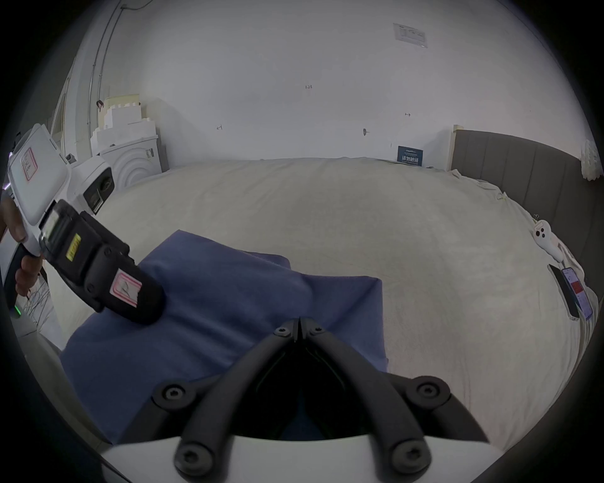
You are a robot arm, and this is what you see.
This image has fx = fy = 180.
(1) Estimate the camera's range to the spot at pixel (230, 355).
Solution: 4.0 inches or so.
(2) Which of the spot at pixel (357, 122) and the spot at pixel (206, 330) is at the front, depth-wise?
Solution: That would be the spot at pixel (206, 330).
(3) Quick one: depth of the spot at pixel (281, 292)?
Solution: Looks like 5.5 inches.
